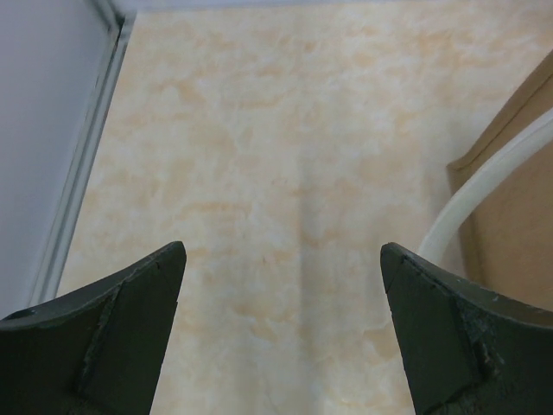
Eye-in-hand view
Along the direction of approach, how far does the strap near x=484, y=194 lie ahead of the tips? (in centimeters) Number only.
3.3

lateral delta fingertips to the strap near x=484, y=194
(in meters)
right by 0.101

